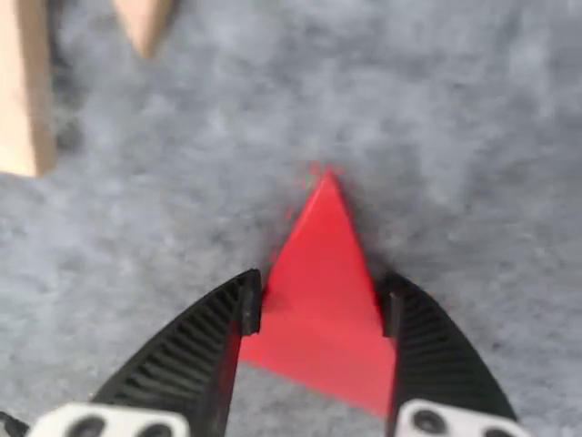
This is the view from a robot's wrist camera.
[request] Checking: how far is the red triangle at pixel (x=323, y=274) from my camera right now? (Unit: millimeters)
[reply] 109 mm.
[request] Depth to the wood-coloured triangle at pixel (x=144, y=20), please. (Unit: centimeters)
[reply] 8.7 cm.
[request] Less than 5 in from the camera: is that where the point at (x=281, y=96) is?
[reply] Yes.
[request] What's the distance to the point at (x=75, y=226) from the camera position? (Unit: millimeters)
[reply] 116 mm.
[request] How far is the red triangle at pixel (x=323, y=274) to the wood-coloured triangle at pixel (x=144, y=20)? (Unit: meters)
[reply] 0.072 m.
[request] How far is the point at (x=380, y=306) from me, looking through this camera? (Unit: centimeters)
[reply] 11.5 cm.
